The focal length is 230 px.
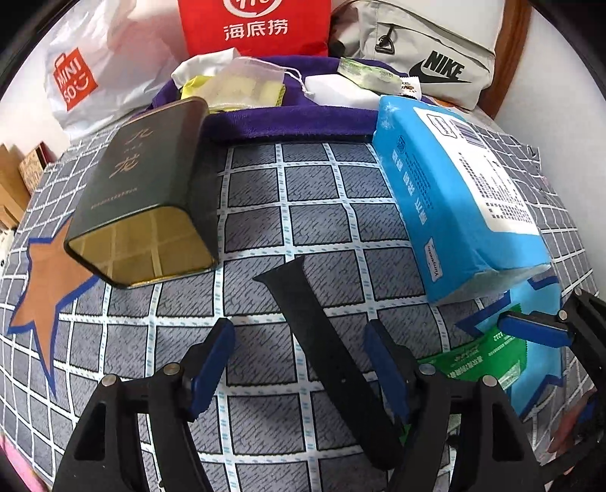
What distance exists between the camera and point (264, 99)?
0.606ft

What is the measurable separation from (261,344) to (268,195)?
10.1 centimetres

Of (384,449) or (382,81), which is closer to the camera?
(384,449)

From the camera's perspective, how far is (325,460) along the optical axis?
87mm

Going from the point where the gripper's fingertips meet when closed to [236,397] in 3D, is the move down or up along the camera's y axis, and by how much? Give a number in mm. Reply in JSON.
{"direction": "down", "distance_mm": 33}

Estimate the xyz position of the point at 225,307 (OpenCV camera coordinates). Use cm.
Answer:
(-4.1, 2.5, 12.2)

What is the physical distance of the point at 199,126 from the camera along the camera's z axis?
0.12 metres

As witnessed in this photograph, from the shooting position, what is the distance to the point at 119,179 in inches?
3.32

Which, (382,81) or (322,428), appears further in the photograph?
(382,81)

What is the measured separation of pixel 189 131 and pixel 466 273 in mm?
161

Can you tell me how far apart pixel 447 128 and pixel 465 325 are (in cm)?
13.8

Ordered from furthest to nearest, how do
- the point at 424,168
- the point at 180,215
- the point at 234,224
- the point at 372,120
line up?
the point at 372,120 > the point at 234,224 > the point at 424,168 > the point at 180,215

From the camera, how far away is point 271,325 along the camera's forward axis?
0.391ft

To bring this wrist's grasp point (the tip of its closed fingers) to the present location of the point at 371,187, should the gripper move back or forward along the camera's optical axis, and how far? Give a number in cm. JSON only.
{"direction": "forward", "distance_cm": 3.6}

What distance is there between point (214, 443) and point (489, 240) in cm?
16.9

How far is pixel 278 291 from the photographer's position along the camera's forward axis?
128mm

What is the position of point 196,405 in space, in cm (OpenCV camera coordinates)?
(-3.4, 4.7, 6.1)

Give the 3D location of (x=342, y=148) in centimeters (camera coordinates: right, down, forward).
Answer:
(3.8, -10.1, 18.6)

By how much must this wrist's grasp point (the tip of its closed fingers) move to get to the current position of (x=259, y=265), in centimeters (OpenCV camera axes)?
(-2.3, -3.4, 0.4)

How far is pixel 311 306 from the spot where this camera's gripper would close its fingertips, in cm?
1.5

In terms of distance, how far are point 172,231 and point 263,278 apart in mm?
58

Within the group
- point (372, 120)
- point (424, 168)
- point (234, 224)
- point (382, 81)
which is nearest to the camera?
point (424, 168)

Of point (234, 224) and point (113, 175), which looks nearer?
point (113, 175)

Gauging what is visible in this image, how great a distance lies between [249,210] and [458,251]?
12.8 centimetres

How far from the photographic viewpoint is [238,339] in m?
0.12

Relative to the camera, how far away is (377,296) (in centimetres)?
12.7

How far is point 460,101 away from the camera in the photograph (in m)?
0.29
